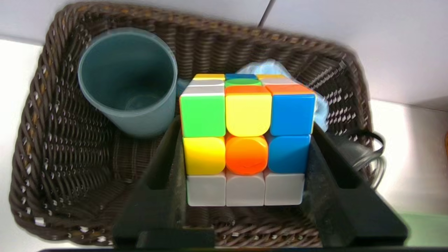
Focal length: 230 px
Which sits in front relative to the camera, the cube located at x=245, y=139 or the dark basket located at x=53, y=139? the cube
